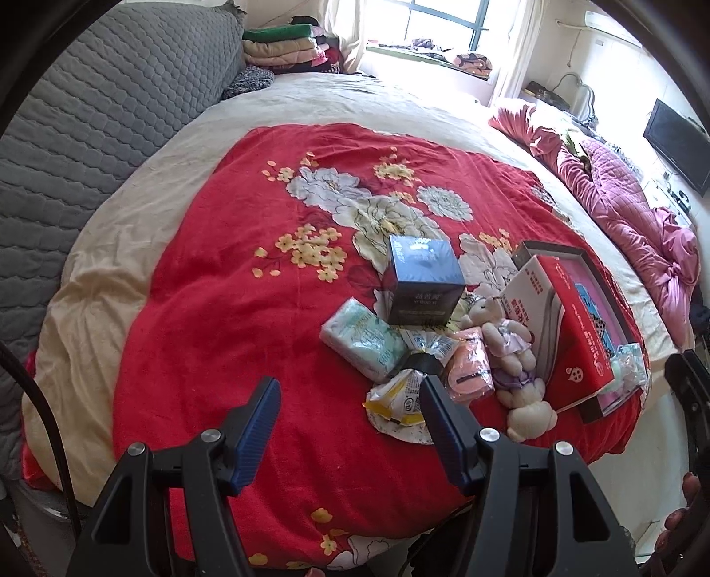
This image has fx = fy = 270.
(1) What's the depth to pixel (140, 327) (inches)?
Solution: It's roughly 9.1 in from the lens.
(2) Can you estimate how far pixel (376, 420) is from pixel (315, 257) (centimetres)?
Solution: Estimated: 20.2 cm.
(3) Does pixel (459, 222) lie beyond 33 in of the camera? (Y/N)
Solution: N
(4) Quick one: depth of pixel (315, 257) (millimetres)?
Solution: 328 mm, roughly.
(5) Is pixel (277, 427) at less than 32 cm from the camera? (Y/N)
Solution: Y
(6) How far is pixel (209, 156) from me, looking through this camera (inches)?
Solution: That's 18.2 in.
